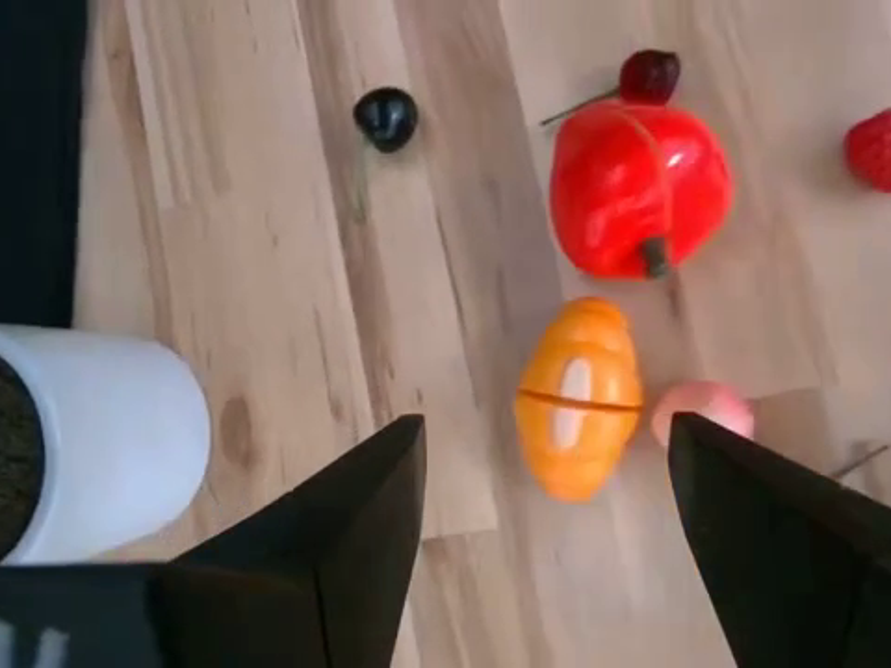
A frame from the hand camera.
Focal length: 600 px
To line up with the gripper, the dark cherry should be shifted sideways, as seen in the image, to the left.
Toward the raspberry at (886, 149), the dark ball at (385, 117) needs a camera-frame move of 17.1 cm to the right, 2.4 cm down and 4.0 cm back.
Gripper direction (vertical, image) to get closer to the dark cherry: up.
